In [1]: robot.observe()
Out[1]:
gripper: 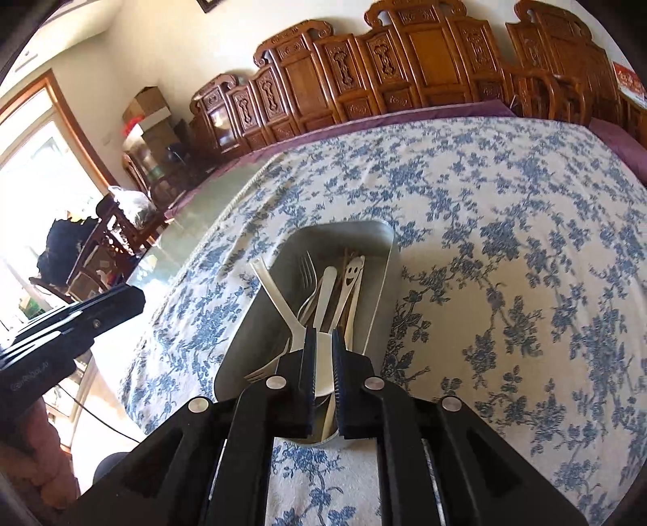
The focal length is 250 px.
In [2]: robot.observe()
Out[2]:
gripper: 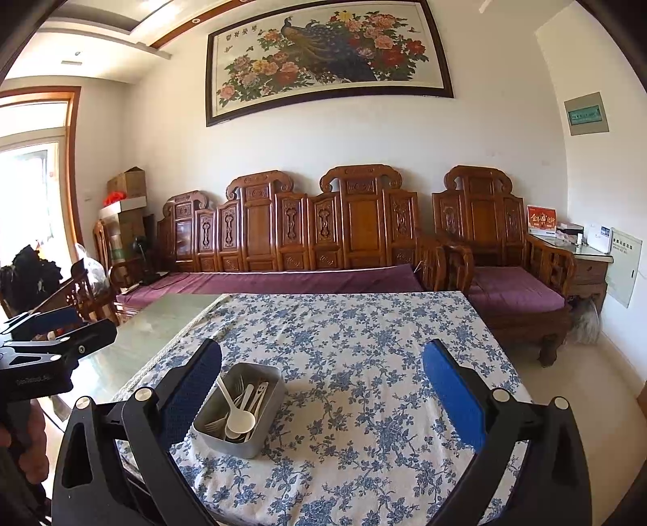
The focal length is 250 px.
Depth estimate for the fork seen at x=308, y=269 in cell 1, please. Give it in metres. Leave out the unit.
0.300
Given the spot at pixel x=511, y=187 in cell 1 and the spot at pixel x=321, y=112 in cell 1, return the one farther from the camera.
spot at pixel x=321, y=112 in cell 1
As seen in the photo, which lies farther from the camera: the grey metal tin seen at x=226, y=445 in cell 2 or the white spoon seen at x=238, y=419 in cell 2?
white spoon
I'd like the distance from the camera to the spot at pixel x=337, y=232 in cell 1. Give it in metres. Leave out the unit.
0.271
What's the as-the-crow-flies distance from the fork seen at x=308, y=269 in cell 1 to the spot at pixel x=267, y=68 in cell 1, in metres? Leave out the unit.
1.458
